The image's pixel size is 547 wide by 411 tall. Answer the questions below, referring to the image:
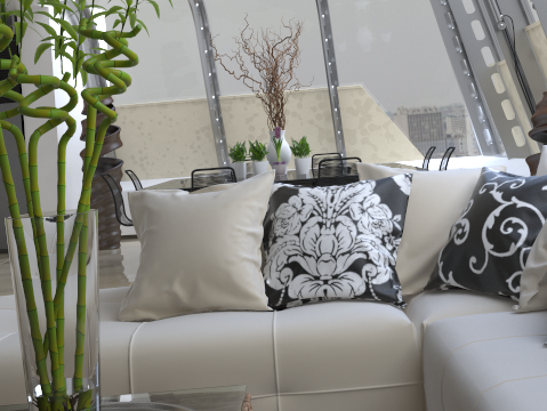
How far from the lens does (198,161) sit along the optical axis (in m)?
13.3

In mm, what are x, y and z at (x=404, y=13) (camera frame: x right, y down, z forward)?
(1584, -2322, 12028)

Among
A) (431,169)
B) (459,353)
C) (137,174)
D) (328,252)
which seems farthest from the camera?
(137,174)

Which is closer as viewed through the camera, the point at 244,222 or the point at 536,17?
the point at 244,222

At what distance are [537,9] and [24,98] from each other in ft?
18.9

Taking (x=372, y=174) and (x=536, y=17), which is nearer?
(x=372, y=174)

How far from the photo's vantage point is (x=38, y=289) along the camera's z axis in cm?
225

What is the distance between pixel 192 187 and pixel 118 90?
5.84m

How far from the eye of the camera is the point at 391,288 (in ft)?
11.6

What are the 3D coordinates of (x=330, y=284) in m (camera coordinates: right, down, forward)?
(0.20, 0.27, 3.56)

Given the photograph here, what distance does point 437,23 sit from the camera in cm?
1173

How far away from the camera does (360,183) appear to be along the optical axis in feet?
12.4

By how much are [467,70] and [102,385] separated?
946 cm

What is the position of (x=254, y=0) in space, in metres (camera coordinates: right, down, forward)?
(-0.24, -2.53, 12.38)

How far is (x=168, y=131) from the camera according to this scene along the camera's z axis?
13.2m

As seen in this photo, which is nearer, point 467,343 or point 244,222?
point 467,343

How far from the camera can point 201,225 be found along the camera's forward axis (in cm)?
369

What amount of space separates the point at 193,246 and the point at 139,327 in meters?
0.35

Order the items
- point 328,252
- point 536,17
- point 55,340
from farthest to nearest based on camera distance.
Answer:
1. point 536,17
2. point 328,252
3. point 55,340

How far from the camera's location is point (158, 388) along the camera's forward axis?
10.8ft

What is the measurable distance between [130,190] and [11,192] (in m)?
10.9

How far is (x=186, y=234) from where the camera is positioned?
3685mm

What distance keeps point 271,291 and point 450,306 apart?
67 cm
